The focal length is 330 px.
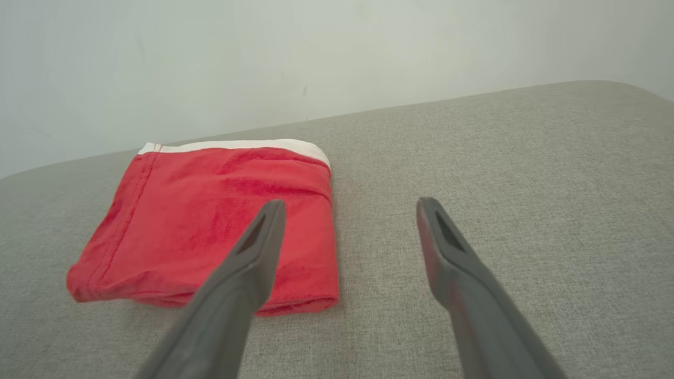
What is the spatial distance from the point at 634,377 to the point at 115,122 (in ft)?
2.797

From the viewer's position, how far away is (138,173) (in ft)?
0.901

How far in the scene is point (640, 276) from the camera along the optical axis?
17.2cm

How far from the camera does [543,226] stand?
0.708 feet

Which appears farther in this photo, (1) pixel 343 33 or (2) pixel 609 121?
(1) pixel 343 33

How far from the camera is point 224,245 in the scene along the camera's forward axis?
219mm

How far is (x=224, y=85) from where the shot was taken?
641mm

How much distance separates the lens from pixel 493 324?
6.3 cm

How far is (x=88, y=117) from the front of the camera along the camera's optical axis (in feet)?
2.301

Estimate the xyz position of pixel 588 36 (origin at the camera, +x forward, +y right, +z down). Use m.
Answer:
(0.525, 0.433, -0.264)

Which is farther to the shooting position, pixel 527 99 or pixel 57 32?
pixel 57 32

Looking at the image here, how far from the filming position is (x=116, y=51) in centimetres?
62.7

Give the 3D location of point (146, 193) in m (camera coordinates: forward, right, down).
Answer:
(0.256, -0.142, 0.003)

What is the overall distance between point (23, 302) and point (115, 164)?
0.777 feet

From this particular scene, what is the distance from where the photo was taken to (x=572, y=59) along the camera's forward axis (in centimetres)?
54.6

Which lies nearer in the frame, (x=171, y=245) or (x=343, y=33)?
(x=171, y=245)

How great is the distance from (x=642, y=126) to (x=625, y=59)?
362 millimetres

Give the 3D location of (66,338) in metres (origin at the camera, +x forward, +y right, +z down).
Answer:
(0.231, -0.188, 0.103)

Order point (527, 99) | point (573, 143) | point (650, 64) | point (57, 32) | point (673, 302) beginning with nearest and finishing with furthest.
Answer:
1. point (673, 302)
2. point (573, 143)
3. point (527, 99)
4. point (650, 64)
5. point (57, 32)

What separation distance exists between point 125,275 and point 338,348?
0.431ft

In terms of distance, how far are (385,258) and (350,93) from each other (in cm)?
46.4

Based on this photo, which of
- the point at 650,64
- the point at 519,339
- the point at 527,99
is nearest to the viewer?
the point at 519,339

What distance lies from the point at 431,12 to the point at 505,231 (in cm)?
45.8
